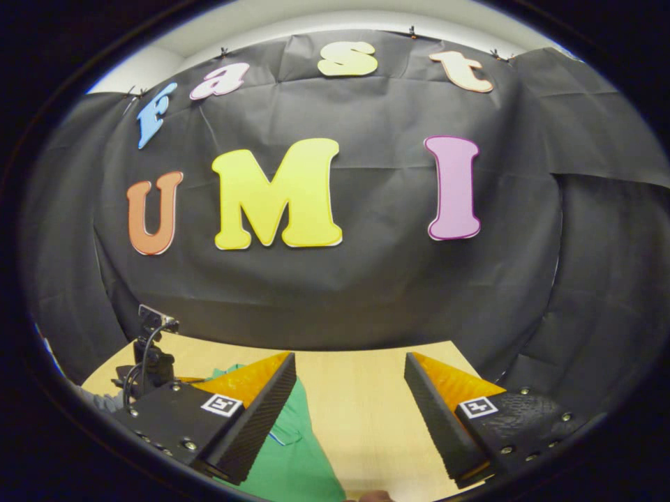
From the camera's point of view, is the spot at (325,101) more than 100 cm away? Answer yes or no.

No

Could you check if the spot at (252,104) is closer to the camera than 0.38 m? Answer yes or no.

No

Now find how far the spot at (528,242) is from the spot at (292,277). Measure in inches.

28.7 in

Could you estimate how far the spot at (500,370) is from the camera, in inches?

24.4 in

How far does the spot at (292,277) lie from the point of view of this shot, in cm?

57.0 cm

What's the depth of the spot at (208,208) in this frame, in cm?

57.2 cm

